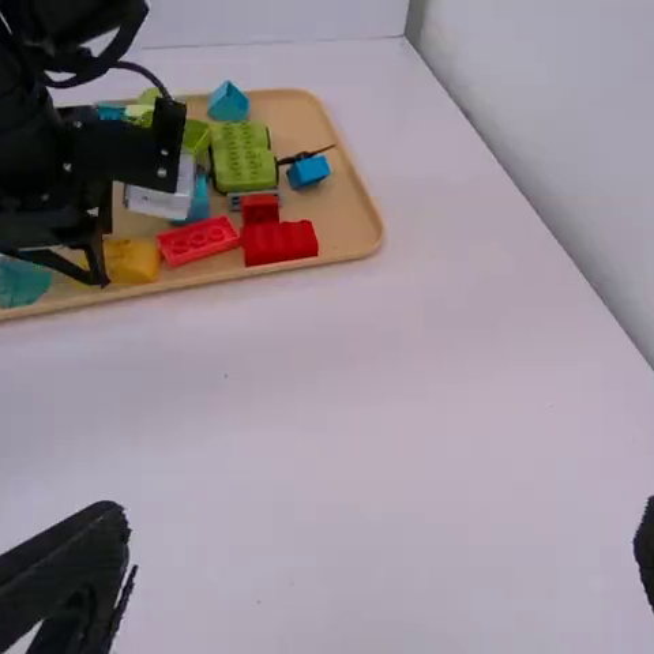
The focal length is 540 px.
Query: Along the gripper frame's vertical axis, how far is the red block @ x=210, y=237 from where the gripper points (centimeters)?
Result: 5.4 down
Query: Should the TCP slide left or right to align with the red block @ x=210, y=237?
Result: left
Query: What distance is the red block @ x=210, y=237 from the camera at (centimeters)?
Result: 46.0
